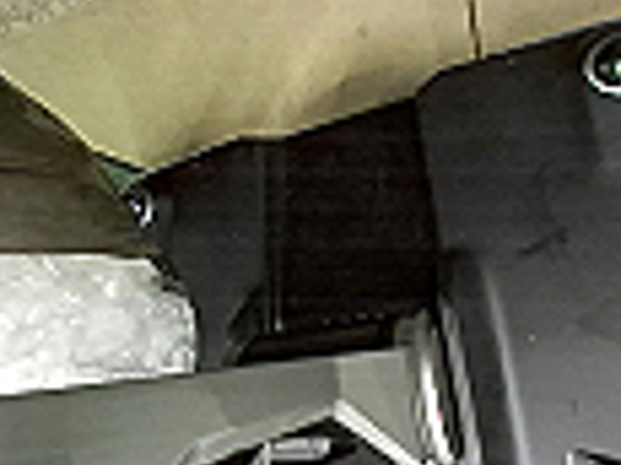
Which is the more faraway one, the spot at pixel 450,94 or the spot at pixel 558,262? Reply in plain English.
Answer:
Between the spot at pixel 450,94 and the spot at pixel 558,262, the greater distance from the camera belongs to the spot at pixel 450,94.
The spot at pixel 418,175 and the spot at pixel 116,67: which of them is farther from the lens? Reply in plain English.
Answer:
Looking at the spot at pixel 418,175 and the spot at pixel 116,67, the one further back is the spot at pixel 116,67.
Which lies at a shorter distance from the camera: the spot at pixel 483,435 or the spot at pixel 477,89? Reply in plain English.
Answer:
Of the spot at pixel 483,435 and the spot at pixel 477,89, the camera is closer to the spot at pixel 483,435.
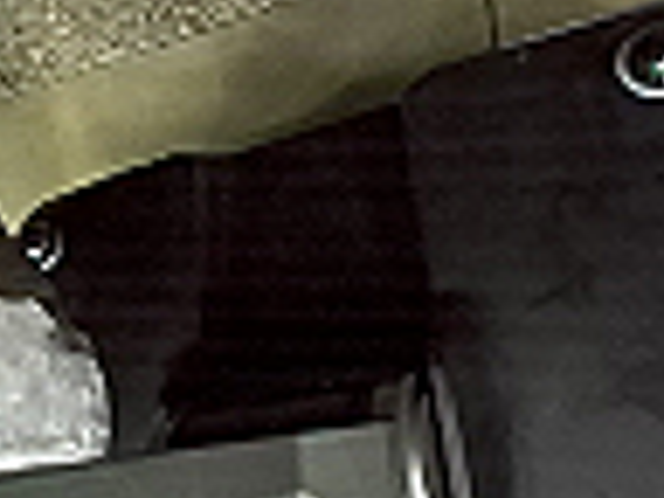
Which is the more faraway one, the spot at pixel 217,390 or the spot at pixel 536,259? Reply in plain English.
Answer:
Between the spot at pixel 217,390 and the spot at pixel 536,259, the greater distance from the camera belongs to the spot at pixel 217,390.
The spot at pixel 501,127 and the spot at pixel 293,51: which of them is farther from the lens? Reply in plain English.
Answer:
Looking at the spot at pixel 501,127 and the spot at pixel 293,51, the one further back is the spot at pixel 293,51.
Which lies at a shorter distance from the camera: the spot at pixel 314,51 or the spot at pixel 356,432? Reply in plain English.
Answer:
Of the spot at pixel 314,51 and the spot at pixel 356,432, the camera is closer to the spot at pixel 356,432.
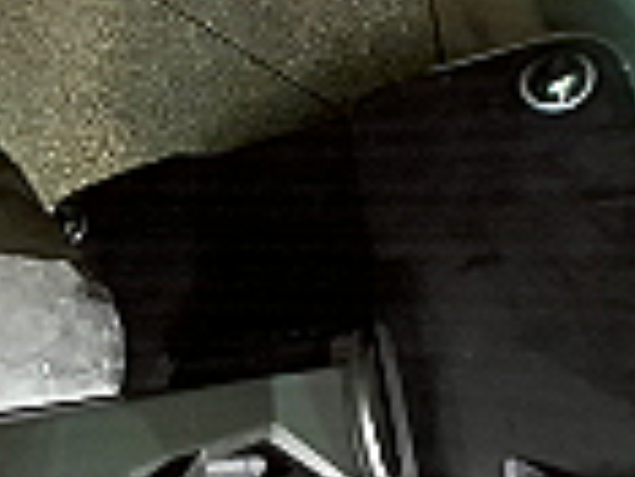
Which is the more faraway one, the spot at pixel 127,252 or the spot at pixel 436,327? Reply in plain English.
Answer:
Between the spot at pixel 127,252 and the spot at pixel 436,327, the greater distance from the camera belongs to the spot at pixel 127,252.
The spot at pixel 94,425 and the spot at pixel 263,67: which of them is farther from the lens? Reply in plain English.
Answer:
Looking at the spot at pixel 94,425 and the spot at pixel 263,67, the one further back is the spot at pixel 263,67.
Which lies at a shorter distance from the camera: the spot at pixel 312,51 or the spot at pixel 116,246? Reply in plain English.
Answer:
Of the spot at pixel 312,51 and the spot at pixel 116,246, the camera is closer to the spot at pixel 116,246.
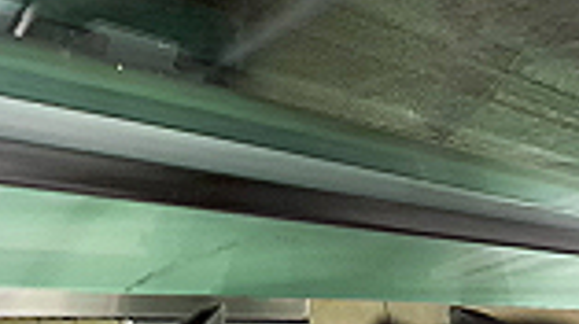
Which is the more faraway one, the spot at pixel 252,46 or the spot at pixel 374,296? Reply in plain English.
Answer:
Between the spot at pixel 252,46 and the spot at pixel 374,296, the greater distance from the camera belongs to the spot at pixel 374,296.
